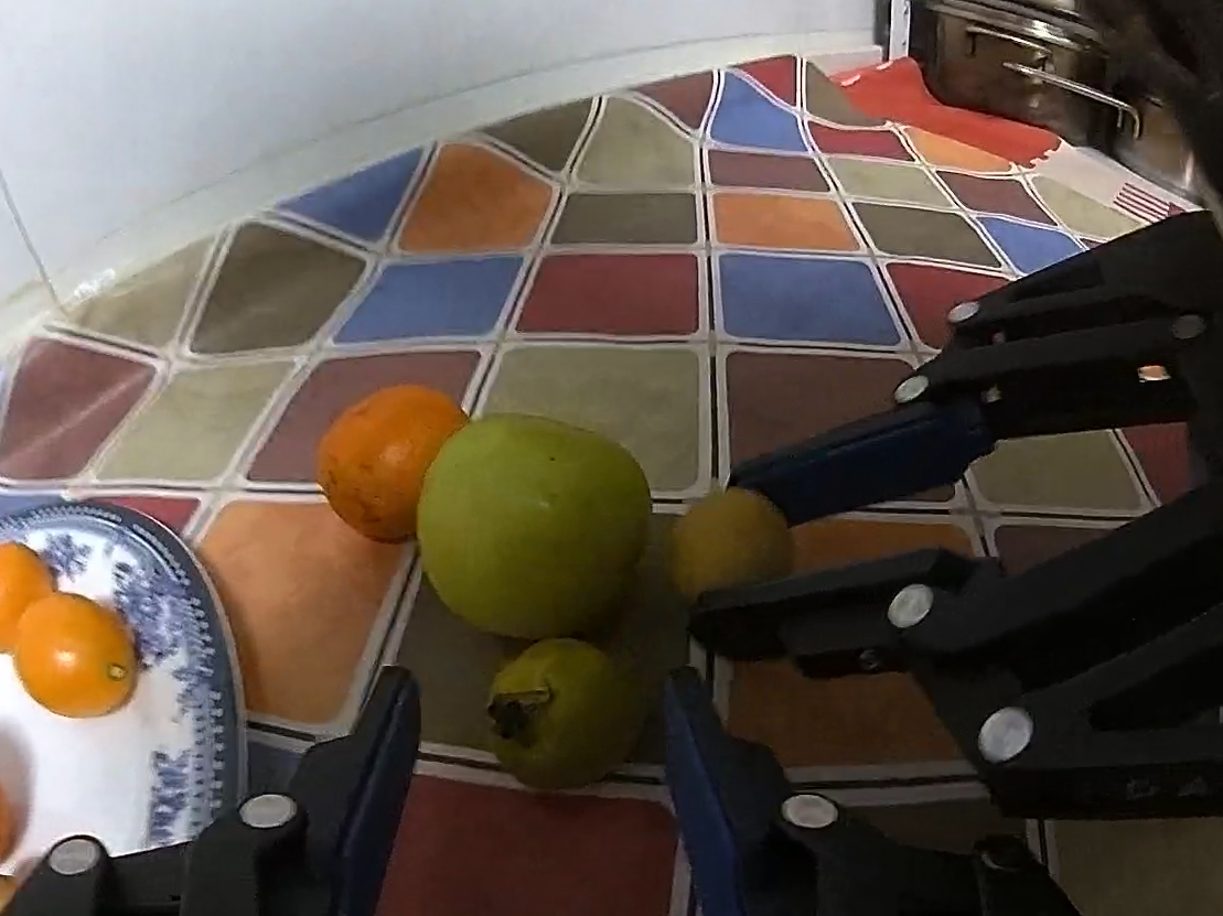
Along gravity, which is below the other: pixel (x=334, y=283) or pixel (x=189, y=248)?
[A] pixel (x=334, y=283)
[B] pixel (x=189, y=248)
A

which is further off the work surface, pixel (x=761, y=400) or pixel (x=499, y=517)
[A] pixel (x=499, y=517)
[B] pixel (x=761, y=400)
A

